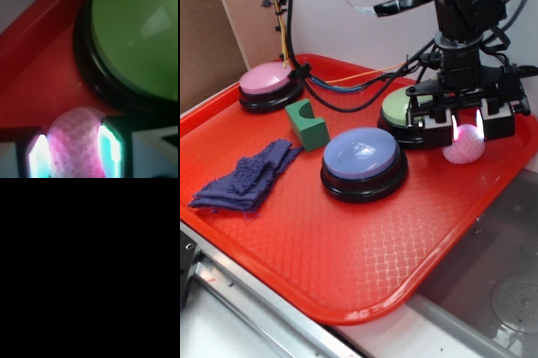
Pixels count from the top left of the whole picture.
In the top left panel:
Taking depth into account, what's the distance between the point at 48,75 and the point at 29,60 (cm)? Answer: Straight line: 1.6 centimetres.
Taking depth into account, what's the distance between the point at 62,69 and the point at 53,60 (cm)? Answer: Straight line: 0.8 centimetres.
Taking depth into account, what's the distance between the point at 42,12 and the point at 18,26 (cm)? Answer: Straight line: 1.8 centimetres.
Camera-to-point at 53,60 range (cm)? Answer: The depth is 7.7 centimetres.
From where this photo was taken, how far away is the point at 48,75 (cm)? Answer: Looks like 7.6 centimetres.
